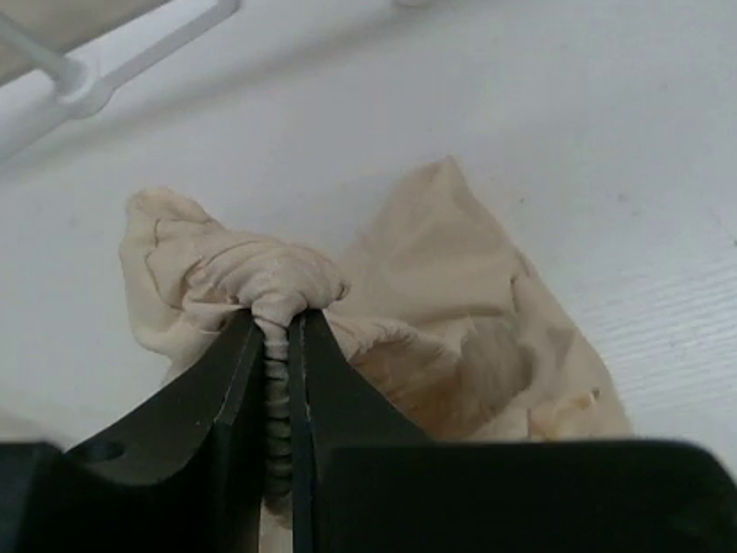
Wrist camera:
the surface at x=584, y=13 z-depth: 49.3 cm.
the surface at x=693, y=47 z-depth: 45.7 cm.
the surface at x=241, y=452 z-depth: 10.1 cm.
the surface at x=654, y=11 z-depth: 47.4 cm.
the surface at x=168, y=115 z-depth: 61.9 cm.
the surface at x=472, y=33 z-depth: 52.3 cm.
